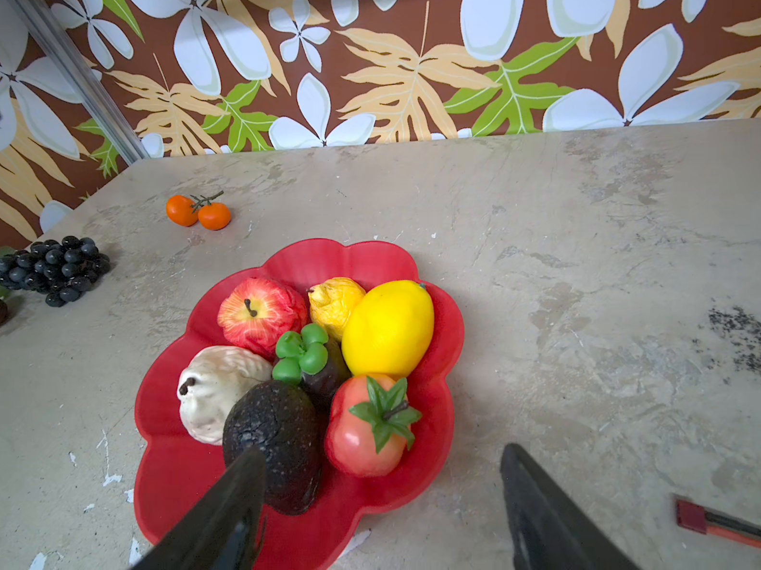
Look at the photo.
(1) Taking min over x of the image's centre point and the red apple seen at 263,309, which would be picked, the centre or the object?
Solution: The object.
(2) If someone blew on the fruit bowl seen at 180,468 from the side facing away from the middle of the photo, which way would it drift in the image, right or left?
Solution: Right.
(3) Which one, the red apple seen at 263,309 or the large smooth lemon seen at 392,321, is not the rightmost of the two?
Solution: The red apple.
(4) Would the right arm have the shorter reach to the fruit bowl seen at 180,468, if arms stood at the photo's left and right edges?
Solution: No.
